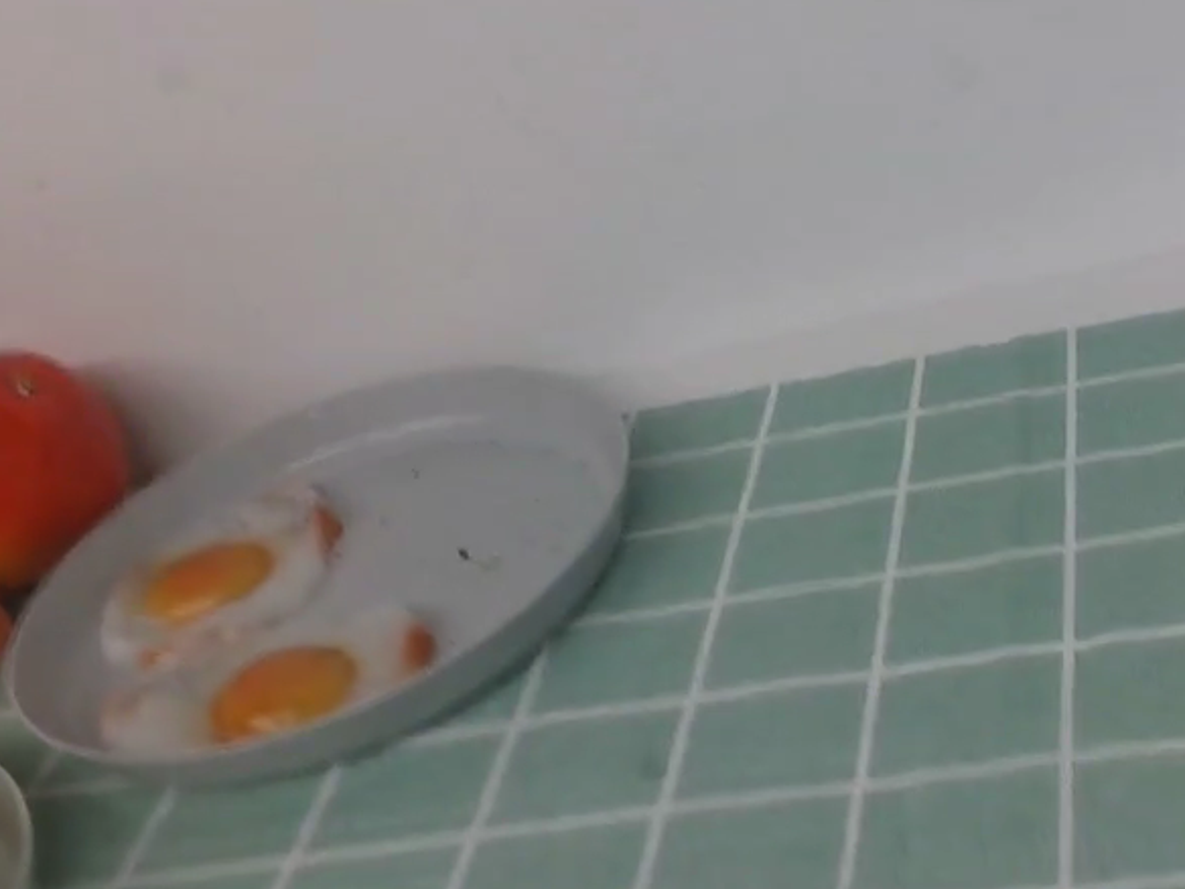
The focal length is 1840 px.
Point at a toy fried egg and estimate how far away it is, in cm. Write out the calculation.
Location: (228, 581)
Edge pixels: (105, 652), (337, 518)
Apparent size = √((337 - 105)² + (652 - 518)²) = 268 px
True size ≈ 7.7 cm
Depth = focal length × true size / apparent size = 1840 × 7.7 / 268 = 52.9 cm
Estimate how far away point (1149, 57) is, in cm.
54.5
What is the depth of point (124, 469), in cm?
60.9
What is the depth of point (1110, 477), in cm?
49.4
